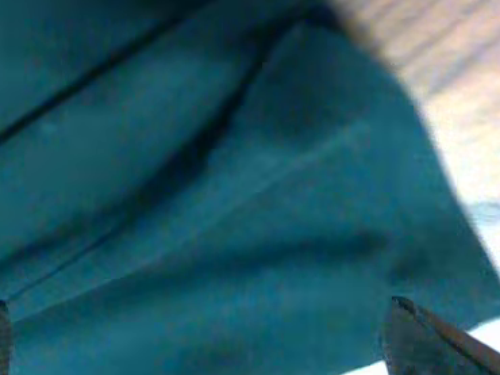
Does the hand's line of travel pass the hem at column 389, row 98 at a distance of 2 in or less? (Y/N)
N

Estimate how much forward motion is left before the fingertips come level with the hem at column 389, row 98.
Approx. 7.2 cm.

